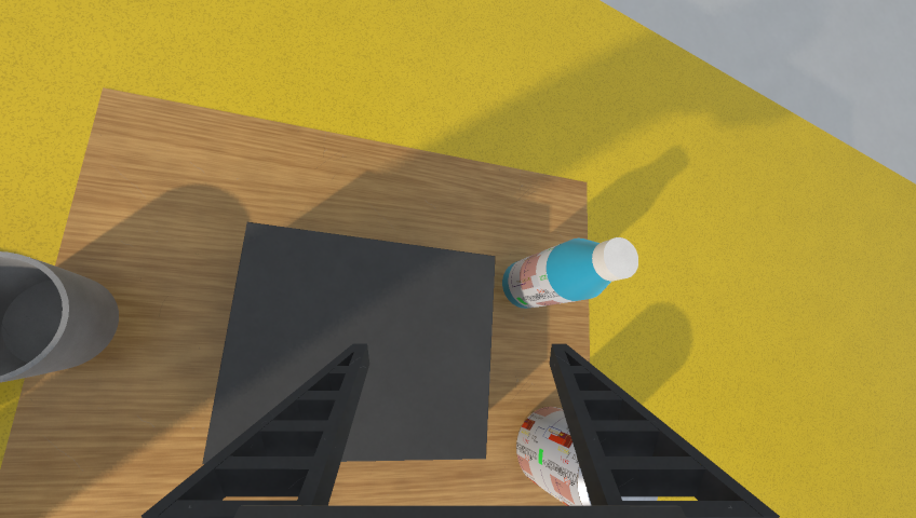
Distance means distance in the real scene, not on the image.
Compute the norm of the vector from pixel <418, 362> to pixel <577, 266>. around 142 millimetres
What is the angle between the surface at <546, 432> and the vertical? around 0 deg
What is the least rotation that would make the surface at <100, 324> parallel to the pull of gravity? around 3 deg
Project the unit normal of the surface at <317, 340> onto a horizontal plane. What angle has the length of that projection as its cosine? around 90 deg
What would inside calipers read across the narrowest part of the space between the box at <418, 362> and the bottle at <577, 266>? around 39 millimetres
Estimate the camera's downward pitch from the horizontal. around 69 deg
